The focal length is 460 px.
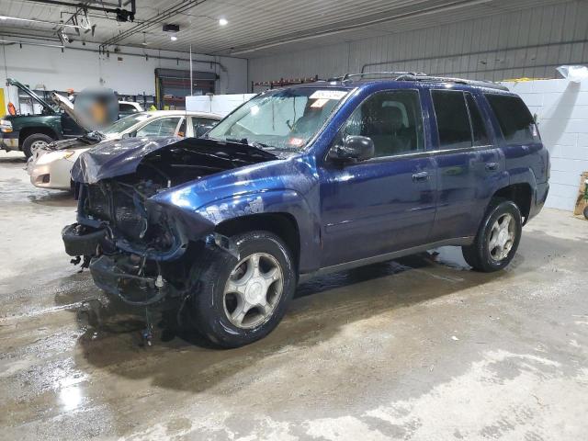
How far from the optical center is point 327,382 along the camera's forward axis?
2678 mm

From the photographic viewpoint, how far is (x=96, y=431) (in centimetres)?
222

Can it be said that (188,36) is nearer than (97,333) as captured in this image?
No

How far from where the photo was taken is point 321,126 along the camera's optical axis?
3.27 m

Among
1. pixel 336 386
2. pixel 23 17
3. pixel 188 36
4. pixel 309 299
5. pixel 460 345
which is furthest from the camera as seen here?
pixel 188 36

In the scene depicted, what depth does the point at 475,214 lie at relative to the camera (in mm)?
4219

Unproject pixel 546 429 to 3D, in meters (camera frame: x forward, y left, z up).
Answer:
(2.34, -1.28, -1.06)

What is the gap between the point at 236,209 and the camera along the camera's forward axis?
2693mm

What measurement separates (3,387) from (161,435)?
1070 mm

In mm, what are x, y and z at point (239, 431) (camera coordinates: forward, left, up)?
(2240, 266, -1024)

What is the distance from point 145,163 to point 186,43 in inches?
758

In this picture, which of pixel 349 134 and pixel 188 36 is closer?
pixel 349 134

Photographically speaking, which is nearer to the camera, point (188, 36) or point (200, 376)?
point (200, 376)

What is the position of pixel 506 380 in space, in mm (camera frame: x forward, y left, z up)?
(2770, -1277, -963)

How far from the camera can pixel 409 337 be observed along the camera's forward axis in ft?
10.8

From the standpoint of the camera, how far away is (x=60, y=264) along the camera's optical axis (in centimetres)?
473

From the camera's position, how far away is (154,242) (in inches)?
113

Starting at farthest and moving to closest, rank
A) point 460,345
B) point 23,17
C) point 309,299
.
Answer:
point 23,17, point 309,299, point 460,345

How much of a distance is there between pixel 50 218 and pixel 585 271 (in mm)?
6923

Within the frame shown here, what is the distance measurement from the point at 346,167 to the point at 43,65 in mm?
20440

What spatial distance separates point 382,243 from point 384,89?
119 cm

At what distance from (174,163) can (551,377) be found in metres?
2.82

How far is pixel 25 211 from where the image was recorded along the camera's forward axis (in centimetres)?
705
